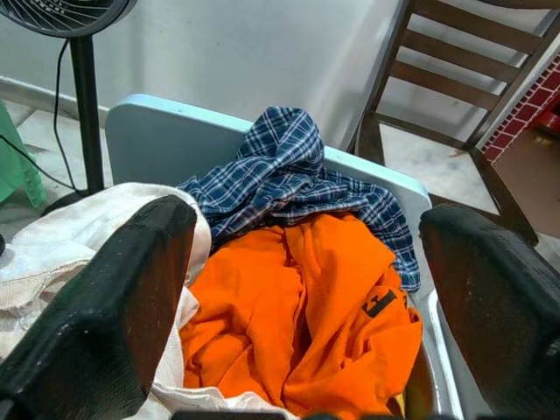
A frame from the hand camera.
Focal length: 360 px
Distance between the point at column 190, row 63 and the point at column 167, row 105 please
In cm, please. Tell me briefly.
Roughly 78.0cm.

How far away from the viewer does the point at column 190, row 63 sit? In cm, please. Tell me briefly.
Roughly 105.8cm from the viewpoint.

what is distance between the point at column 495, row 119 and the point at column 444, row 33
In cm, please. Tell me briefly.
Looks like 27.0cm.

